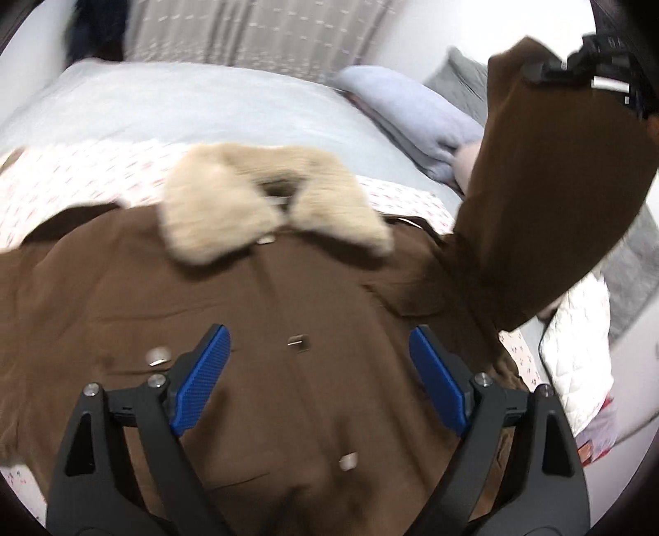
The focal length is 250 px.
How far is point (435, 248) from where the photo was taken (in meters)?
0.357

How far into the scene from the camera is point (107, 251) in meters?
0.176

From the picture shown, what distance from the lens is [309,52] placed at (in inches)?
61.58

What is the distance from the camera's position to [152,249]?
202 millimetres

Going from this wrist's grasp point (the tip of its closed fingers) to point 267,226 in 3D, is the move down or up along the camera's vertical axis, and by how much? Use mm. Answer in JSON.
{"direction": "up", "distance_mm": 72}

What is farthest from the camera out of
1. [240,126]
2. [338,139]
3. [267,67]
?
[267,67]

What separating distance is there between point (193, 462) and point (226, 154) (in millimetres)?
315

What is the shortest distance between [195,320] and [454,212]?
0.622 metres

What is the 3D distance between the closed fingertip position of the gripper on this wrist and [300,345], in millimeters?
78

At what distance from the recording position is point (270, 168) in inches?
12.60

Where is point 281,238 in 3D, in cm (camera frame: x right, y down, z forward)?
(-4.1, -2.5, 26.7)

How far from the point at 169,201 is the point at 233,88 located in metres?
0.660

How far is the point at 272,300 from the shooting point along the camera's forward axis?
0.219 meters

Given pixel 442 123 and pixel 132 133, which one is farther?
pixel 442 123

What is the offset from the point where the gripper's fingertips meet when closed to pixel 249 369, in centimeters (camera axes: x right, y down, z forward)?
(-5.3, 4.5, 4.3)

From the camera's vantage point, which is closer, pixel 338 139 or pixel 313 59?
pixel 338 139

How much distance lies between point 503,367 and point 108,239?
1.556 feet

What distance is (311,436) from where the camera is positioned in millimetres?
153

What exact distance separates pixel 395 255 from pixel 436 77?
156.6cm

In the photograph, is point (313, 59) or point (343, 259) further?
point (313, 59)

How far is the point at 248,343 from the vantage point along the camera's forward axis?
187 mm

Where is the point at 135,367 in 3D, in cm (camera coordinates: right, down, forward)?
(-13.3, 7.6, 13.5)

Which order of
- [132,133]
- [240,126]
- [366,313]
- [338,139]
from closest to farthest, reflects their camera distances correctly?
[366,313], [132,133], [240,126], [338,139]

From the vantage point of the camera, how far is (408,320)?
0.253m

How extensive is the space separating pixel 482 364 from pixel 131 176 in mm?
517

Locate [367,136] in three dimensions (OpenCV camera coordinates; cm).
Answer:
(14.7, -39.5, 71.9)

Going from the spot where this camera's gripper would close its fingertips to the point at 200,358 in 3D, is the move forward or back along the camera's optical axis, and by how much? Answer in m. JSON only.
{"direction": "back", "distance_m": 0.045}
